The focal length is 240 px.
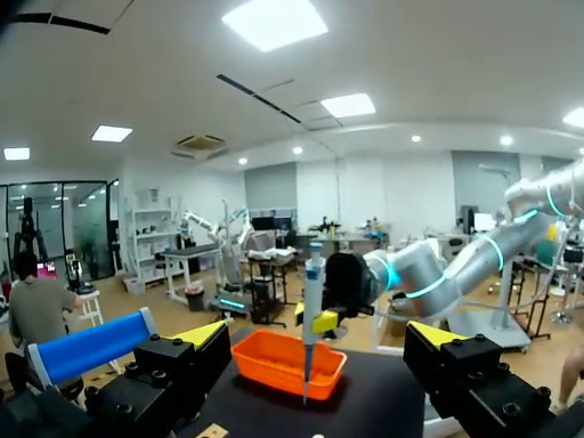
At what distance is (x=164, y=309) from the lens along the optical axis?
2.90 meters

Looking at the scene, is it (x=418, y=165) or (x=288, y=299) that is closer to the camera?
(x=288, y=299)

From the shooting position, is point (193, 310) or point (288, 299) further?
point (288, 299)

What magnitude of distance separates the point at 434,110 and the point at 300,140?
232.5cm

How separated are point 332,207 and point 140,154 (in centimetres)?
442.5

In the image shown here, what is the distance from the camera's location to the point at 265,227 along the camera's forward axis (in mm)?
6177

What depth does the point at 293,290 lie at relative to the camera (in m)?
3.70

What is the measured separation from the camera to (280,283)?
12.490ft

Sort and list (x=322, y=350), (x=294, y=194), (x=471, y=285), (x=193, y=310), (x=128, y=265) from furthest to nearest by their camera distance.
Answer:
(x=294, y=194), (x=128, y=265), (x=193, y=310), (x=322, y=350), (x=471, y=285)

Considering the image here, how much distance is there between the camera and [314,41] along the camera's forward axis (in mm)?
1622

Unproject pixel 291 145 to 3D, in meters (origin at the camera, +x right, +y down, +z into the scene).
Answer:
(-0.027, -1.399, 4.470)

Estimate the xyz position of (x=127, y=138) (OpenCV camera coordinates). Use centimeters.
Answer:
(-272.0, -135.2, 314.3)

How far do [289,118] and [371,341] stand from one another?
3083mm

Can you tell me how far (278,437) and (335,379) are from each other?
20.1cm

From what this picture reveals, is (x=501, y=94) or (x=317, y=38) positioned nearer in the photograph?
(x=317, y=38)

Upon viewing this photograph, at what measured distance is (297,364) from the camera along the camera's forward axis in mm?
630

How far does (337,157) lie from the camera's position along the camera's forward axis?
18.163ft

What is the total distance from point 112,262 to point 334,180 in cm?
580.2

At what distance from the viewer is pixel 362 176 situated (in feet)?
16.39

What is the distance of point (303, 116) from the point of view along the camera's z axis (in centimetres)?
335.7

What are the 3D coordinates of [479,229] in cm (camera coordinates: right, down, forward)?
(376.1, 15.1, 382.4)

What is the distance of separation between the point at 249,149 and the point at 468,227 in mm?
4631

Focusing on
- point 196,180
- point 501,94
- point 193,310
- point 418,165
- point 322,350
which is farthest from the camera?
point 196,180
